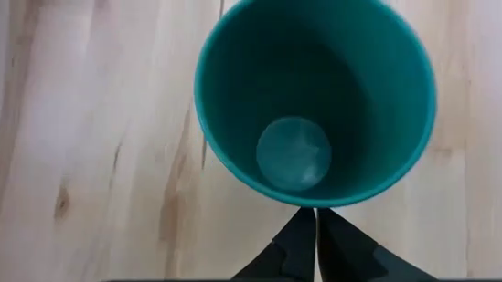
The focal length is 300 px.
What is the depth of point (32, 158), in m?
0.18
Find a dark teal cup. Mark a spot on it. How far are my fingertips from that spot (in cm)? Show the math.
Where the fingertips would meet: at (316, 218), depth ≈ 11.0 cm
Dark teal cup: at (315, 95), depth ≈ 14.3 cm
Forward = object depth - fingertip depth = 14.3 - 11.0 = 3.3 cm
Right of the fingertips ≈ 0.3 cm
Down from the fingertips ≈ -5.4 cm
Straight-line distance = √(forward² + right² + down²) = √(3.3² + 0.3² + (-5.4)²) = 6.3 cm
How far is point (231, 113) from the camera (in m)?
0.11
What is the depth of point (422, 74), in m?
0.09
